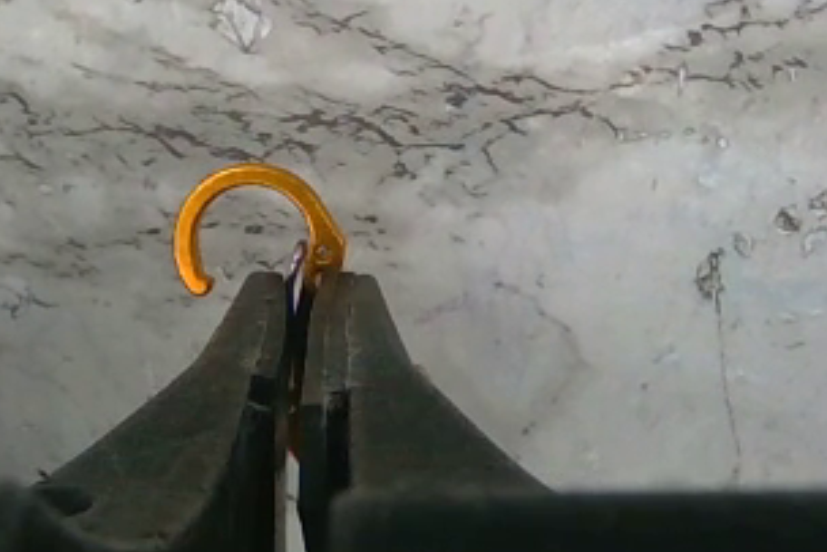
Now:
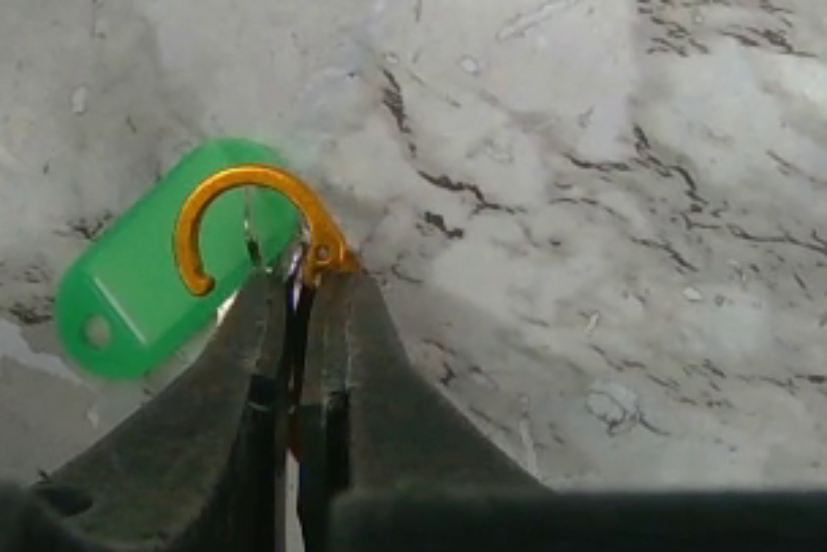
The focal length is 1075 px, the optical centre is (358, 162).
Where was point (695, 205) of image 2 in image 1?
[30, 119]
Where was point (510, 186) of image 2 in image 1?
out of view
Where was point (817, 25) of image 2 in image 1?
out of view
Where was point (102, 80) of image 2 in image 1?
out of view
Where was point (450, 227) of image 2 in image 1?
out of view
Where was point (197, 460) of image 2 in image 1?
on the gripper
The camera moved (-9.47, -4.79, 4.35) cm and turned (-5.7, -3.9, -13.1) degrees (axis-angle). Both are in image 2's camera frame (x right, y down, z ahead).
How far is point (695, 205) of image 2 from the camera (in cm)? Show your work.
Same point in image 1: (30, 119)
Lens distortion: small
Corrected for the turn = (30, 119) rotated by (5.7, 3.9, 13.1) degrees = (135, -51)
Disparity in x = 135 - 695 = -560 px
Pixels from centre = 135 - 358 = -223 px
Depth = (focal length × move right - pixels from centre × move ahead) / disparity = (1075 × (-9.47) - (-223) × 4.35) / (-560) = (-10180.25 - (-970.05)) / (-560) = -9210.2 / (-560) = 16.4 cm
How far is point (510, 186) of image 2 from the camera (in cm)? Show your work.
Same point in image 1: out of view, so can't triangulate
Estimated depth ≈ 16.8 cm
